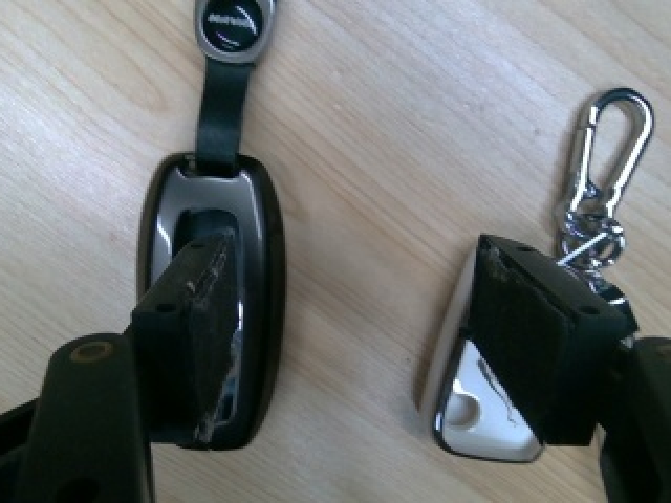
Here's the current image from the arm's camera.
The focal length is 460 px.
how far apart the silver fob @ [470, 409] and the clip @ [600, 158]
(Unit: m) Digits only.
0.087
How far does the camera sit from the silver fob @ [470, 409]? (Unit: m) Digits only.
0.143
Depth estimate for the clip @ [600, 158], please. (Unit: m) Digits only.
0.142
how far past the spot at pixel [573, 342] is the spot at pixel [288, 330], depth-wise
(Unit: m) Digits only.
0.072
